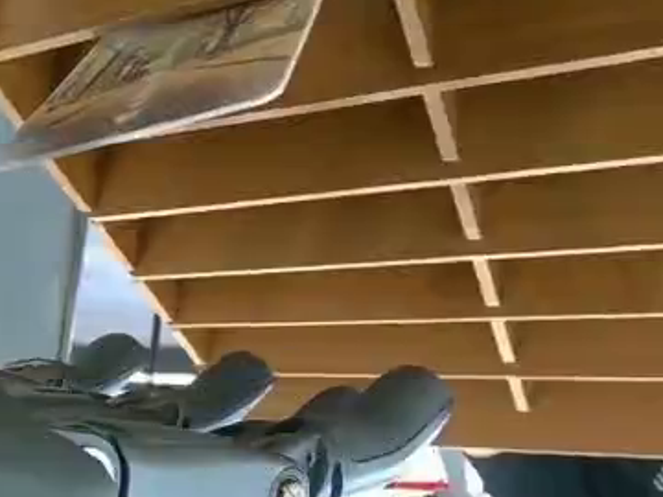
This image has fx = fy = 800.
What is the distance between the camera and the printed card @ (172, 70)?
Around 142mm.
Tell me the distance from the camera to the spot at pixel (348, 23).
Around 169mm.
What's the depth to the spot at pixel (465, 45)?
Around 156mm.
